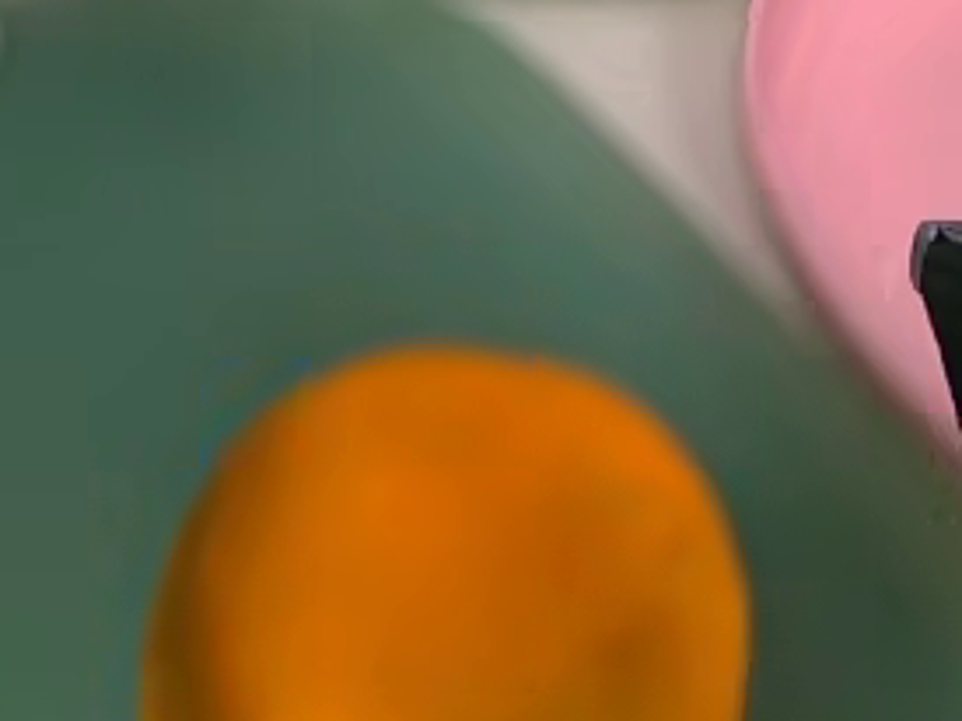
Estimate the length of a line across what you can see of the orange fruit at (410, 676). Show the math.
Physical size ≈ 6.7 cm
Edge pixels: (145, 650), (743, 710)
Size in the image = sqrt((743 - 145)^2 + (710 - 650)^2) = 601 px
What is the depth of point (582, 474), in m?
0.157
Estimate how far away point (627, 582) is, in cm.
14.9
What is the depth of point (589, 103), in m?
0.271
